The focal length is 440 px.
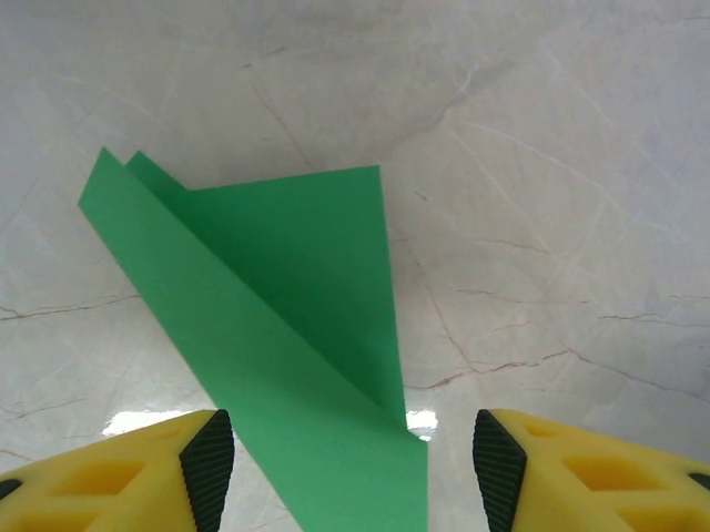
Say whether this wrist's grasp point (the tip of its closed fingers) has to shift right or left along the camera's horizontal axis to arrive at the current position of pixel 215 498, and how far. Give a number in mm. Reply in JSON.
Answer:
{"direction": "left", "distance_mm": 27}

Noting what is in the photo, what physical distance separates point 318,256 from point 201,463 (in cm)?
6.5

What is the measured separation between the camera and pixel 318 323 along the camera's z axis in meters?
0.130

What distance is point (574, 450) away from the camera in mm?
70

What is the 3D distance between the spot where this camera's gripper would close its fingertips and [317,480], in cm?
5.5

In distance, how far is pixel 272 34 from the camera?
11.6 centimetres

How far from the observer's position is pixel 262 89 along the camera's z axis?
0.386ft

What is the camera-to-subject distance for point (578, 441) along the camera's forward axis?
7.2cm

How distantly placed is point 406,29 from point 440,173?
0.041 metres

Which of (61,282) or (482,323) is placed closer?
(61,282)

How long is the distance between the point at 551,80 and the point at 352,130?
63 mm

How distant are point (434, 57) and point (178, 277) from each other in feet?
0.313

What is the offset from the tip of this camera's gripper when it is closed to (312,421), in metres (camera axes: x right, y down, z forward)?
(-0.012, 0.012, 0.039)

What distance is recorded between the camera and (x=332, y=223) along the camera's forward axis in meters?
0.126

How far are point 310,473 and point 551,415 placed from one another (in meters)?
0.086

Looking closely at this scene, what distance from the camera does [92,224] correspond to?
117 millimetres

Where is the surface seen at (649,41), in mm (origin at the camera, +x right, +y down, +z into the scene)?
(93, -70, 133)

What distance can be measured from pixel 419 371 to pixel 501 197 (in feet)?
0.200

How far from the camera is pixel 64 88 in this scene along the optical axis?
0.360 ft

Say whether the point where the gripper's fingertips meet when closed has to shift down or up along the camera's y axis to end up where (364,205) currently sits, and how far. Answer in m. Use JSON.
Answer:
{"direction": "up", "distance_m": 0.053}

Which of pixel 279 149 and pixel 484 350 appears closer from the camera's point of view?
pixel 279 149

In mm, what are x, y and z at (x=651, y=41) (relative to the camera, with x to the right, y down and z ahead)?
(94, -70, 133)

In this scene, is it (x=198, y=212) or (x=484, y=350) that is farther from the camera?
(x=484, y=350)

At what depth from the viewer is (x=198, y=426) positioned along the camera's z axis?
7.9 cm

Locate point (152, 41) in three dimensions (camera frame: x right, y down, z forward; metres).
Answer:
(-0.051, -0.058, 0.111)
